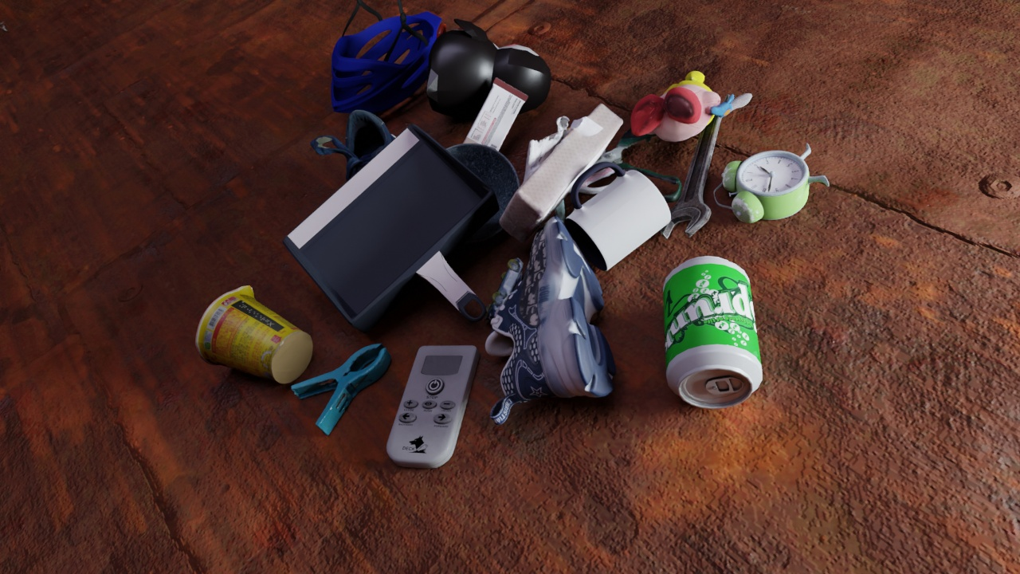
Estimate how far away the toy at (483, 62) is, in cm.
111.5
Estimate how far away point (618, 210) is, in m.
0.820
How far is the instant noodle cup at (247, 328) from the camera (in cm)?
90.2
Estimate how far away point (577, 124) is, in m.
1.032
